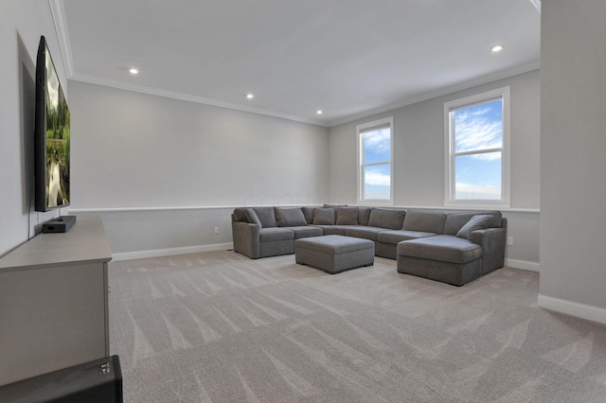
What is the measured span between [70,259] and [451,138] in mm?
5280

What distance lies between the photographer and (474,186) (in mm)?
4715

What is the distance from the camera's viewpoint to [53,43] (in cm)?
296

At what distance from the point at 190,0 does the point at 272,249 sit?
354 centimetres

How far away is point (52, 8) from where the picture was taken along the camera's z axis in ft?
8.96

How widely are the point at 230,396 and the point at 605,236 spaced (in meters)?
2.99

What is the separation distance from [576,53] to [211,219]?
5.29 metres

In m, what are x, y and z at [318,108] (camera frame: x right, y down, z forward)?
(0.32, -1.94, 6.11)

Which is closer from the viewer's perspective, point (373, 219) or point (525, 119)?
point (525, 119)

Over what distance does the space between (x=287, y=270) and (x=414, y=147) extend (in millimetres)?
3317

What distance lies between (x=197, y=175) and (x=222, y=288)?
9.03 feet

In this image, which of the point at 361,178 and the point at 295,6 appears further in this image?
the point at 361,178

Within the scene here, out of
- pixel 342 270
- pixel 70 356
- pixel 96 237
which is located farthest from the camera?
pixel 342 270

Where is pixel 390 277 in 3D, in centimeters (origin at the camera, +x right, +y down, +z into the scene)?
(110, 96, 371)

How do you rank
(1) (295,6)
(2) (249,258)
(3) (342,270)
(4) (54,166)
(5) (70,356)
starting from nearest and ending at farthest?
(5) (70,356) < (4) (54,166) < (1) (295,6) < (3) (342,270) < (2) (249,258)

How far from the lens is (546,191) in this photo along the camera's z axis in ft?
8.70

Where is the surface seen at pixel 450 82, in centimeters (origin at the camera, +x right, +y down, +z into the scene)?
(234, -189, 469)

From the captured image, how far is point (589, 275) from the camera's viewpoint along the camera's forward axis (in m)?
2.44

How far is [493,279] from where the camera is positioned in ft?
12.0

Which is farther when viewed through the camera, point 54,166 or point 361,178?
point 361,178

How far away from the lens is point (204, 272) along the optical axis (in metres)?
3.95

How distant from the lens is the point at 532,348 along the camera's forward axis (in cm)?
199

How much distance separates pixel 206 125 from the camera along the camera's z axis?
550cm
